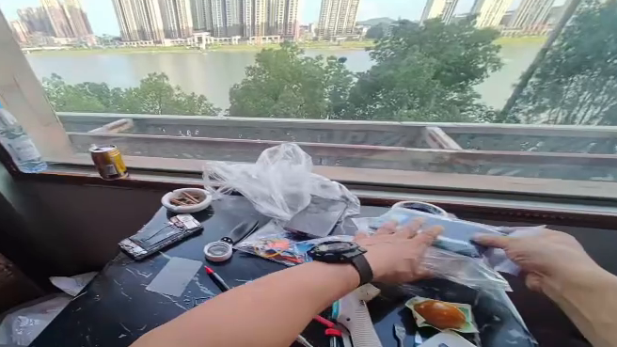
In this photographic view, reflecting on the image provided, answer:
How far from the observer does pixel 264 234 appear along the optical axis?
1.603 ft

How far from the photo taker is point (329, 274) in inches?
9.84

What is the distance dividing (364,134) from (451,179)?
0.40 m

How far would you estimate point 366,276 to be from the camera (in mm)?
288

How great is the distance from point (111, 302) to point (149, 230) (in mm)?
181

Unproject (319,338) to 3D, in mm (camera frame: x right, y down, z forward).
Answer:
(19, 256, 315)

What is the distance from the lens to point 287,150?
560 mm

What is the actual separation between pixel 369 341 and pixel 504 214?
19.47 inches

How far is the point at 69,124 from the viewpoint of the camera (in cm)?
104.1

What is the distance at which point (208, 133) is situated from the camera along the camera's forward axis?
113.0 centimetres

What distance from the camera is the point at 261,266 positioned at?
44.0cm

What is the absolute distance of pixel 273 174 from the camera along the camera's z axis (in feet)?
1.85

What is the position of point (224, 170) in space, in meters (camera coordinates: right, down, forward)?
(-0.168, -0.010, 0.585)

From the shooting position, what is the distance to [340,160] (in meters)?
0.83

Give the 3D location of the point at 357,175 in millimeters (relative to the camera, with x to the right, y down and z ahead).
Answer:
(114, 14, 798)
